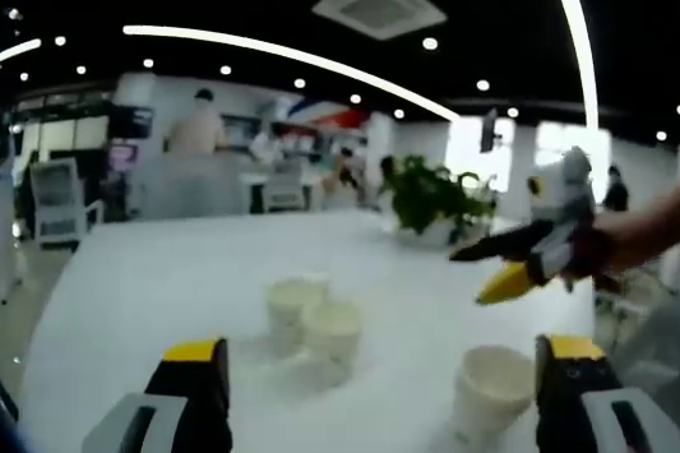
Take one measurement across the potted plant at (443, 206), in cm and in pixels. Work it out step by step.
True span ≈ 36.0 cm
Edge pixels: (384, 187), (484, 220)
Apparent span = √((484 − 384)² + (220 − 187)²) = 105 px
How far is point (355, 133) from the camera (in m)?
6.269
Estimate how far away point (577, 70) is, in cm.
260.0
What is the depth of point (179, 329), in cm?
29.9
